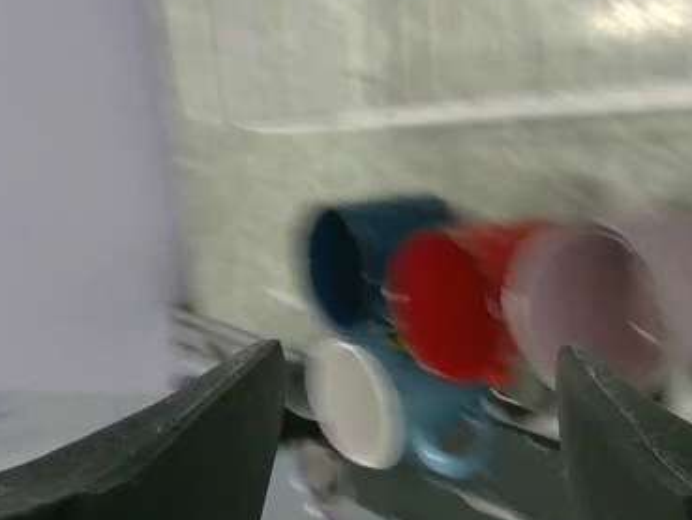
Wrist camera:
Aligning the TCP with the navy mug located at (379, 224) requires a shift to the left.
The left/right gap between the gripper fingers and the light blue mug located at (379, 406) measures 3.4 centimeters left.
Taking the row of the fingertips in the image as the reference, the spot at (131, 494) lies below it.
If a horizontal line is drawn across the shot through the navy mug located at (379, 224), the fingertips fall below it.
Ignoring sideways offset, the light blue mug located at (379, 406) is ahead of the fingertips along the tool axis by 14.5 centimeters.
